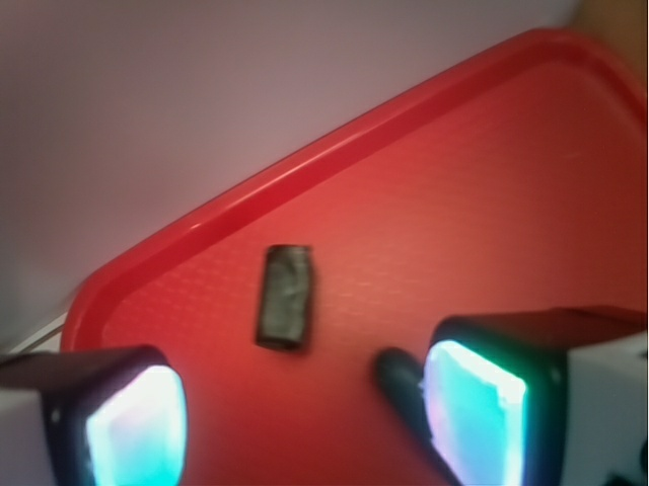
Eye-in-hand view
The depth of pixel (316, 139) minus the depth of the box at pixel (285, 296) comes out to 1.9 inches.
The estimated depth of pixel (344, 302) from the camera is 7.4 inches.
The distance from the camera to pixel (198, 302) is 7.8 inches.
The image puts pixel (152, 311) at a depth of 7.9 inches.
From the viewpoint of this photo, pixel (366, 281) is 7.5 inches away.
The distance between the camera and pixel (161, 312) comes out to 7.8 inches.
Seen from the camera, pixel (299, 103) lies at a depth of 6.9 inches.
